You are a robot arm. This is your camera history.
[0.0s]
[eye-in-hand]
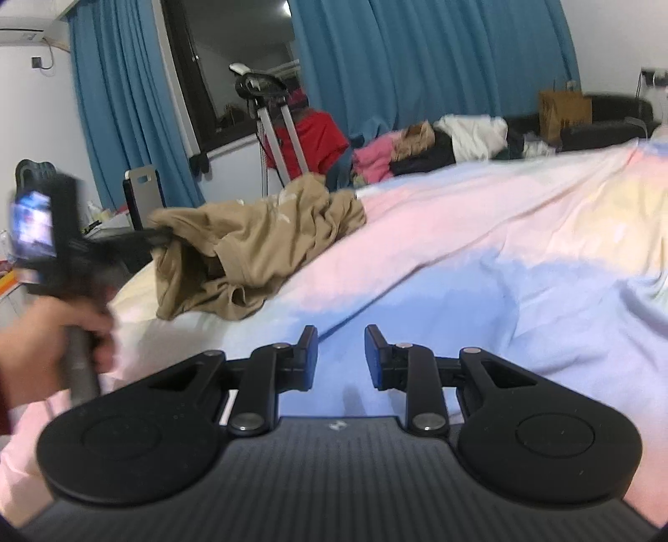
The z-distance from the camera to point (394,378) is 100 mm.
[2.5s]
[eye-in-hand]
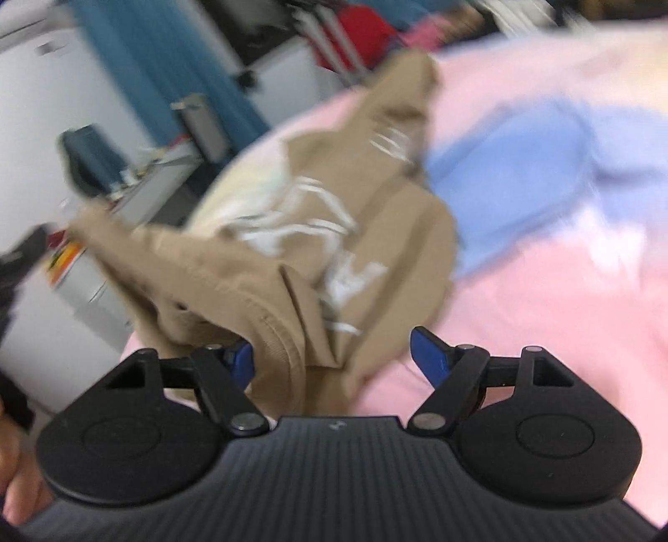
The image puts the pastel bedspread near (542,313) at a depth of 146 mm.
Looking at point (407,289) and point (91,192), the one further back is point (91,192).
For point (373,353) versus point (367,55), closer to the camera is point (373,353).
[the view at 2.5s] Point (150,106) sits 1696 mm from the camera.
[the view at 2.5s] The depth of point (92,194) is 1407 mm.
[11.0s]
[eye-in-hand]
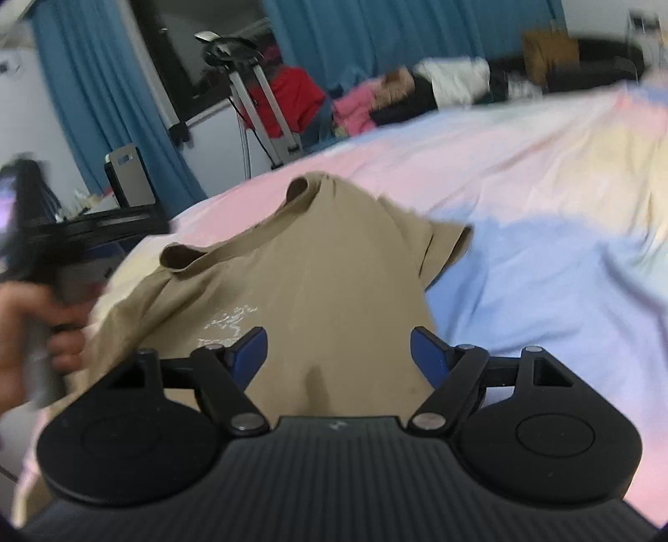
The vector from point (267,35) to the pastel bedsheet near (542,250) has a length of 1864 mm.
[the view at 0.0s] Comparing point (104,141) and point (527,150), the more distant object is point (104,141).
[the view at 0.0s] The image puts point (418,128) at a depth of 1170 mm.
